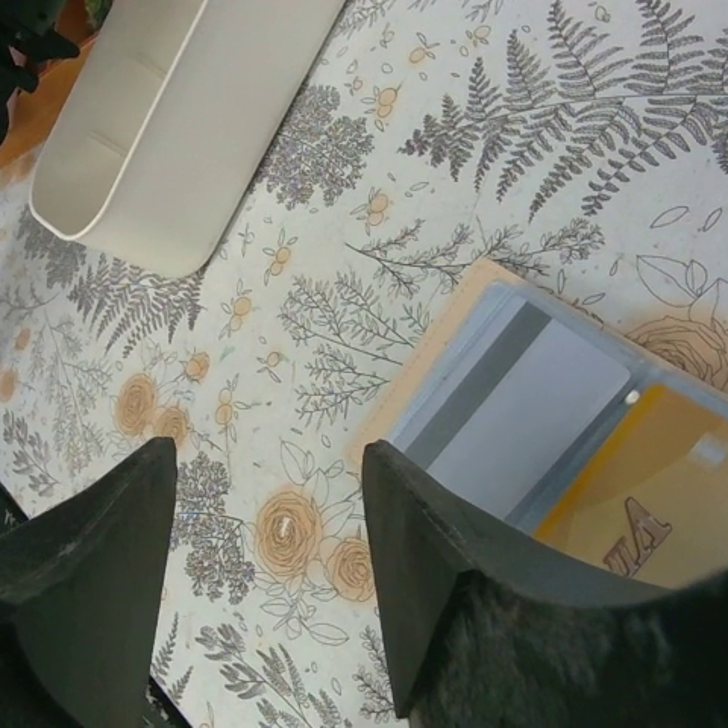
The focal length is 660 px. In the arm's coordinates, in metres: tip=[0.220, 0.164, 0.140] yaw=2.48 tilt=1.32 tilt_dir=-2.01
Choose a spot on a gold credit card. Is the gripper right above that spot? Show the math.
Gold credit card: pixel (687, 493)
Where the gripper would land: (507, 514)
Gap right in the picture: about 0.061 m
Gap up in the picture: about -0.002 m
Picture right, in the arm's axes = (cos(yaw), sin(yaw)) = (cos(2.48), sin(2.48)) = (-0.789, 0.614)
Picture up, in the arm's axes = (-sin(yaw), cos(yaw)) = (-0.614, -0.789)
Move = gap right * picture right + gap up * picture up = 0.061 * (-0.789, 0.614) + (-0.002) * (-0.614, -0.789) = (-0.047, 0.039) m
New position = tip + move = (0.220, 0.164) + (-0.047, 0.039) = (0.173, 0.203) m
Distance to move = sqrt((-0.047)^2 + 0.039^2) = 0.061 m
Lined up (within 0.02 m)? 0.061 >= 0.02, so no
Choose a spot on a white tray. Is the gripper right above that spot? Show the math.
White tray: pixel (196, 67)
Where the gripper would land: (507, 514)
Gap right in the picture: about -0.097 m
Gap up in the picture: about 0.222 m
Picture right, in the arm's axes = (cos(yaw), sin(yaw)) = (cos(2.48), sin(2.48)) = (-0.789, 0.614)
Picture up, in the arm's axes = (-sin(yaw), cos(yaw)) = (-0.614, -0.789)
Move = gap right * picture right + gap up * picture up = -0.097 * (-0.789, 0.614) + 0.222 * (-0.614, -0.789) = (-0.060, -0.235) m
New position = tip + move = (0.220, 0.164) + (-0.060, -0.235) = (0.160, -0.071) m
Distance to move = sqrt((-0.060)^2 + (-0.235)^2) = 0.243 m
Lined up (within 0.02 m)? 0.243 >= 0.02, so no
